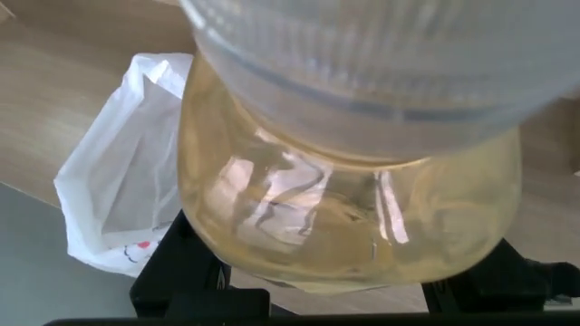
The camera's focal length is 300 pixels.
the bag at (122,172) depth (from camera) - 19.2 inches.
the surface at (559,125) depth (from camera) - 20.4 inches.
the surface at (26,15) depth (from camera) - 27.7 inches.
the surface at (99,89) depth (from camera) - 23.5 inches.
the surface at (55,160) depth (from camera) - 20.9 inches.
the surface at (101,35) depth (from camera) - 26.2 inches.
